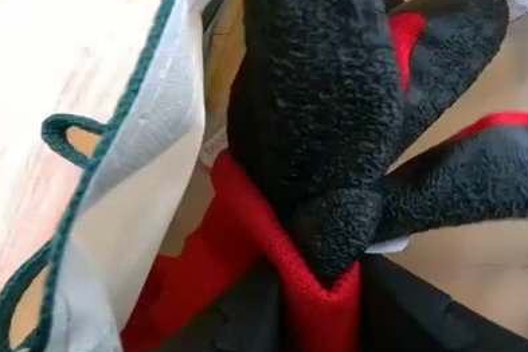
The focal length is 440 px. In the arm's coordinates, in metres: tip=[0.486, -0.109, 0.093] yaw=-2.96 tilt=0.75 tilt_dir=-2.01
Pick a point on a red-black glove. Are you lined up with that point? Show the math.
Red-black glove: pixel (376, 141)
Spot straight below the gripper: (310, 261)
Error right in the image ~ -0.006 m (as if seen from straight overhead; perspective puts the point's pixel right of the landing spot)
Error up in the image ~ 0.020 m
Image right, in the arm's axes = (cos(yaw), sin(yaw)) = (cos(-2.96), sin(-2.96)) = (-0.984, -0.181)
Image up, in the arm's axes = (-sin(yaw), cos(yaw)) = (0.181, -0.984)
Move = error right * image right + error up * image up = -0.006 * (-0.984, -0.181) + 0.020 * (0.181, -0.984) = (0.010, -0.019) m
Goal = tip + move = (0.486, -0.109) + (0.010, -0.019) = (0.496, -0.128) m
Length of the move = sqrt(0.010**2 + (-0.019)**2) = 0.021 m
Lined up (within 0.02 m)? 0.021 >= 0.02, so no
